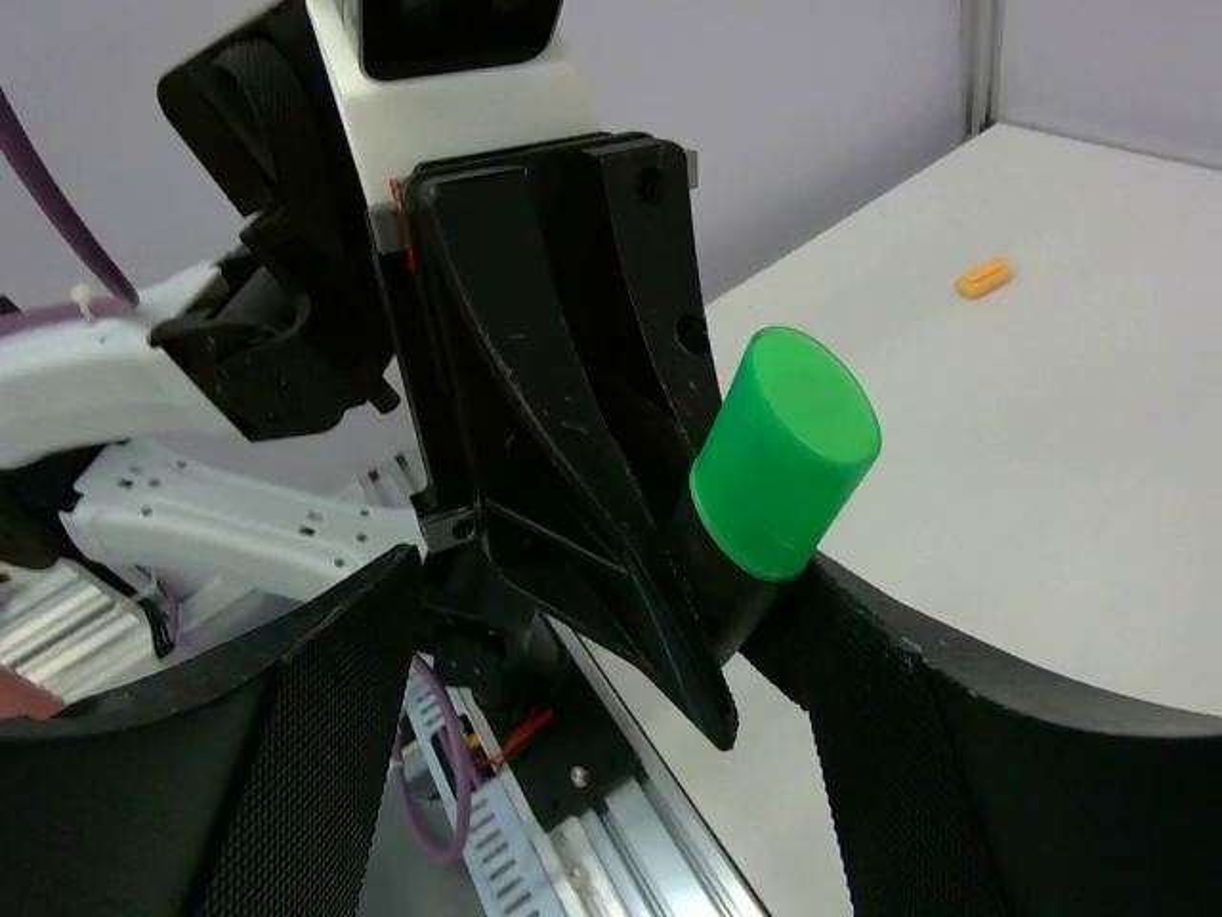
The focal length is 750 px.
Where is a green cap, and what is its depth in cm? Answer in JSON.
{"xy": [795, 438], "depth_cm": 9.8}
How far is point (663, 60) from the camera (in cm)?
66.3
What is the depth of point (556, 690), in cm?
48.9
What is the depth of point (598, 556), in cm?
15.9
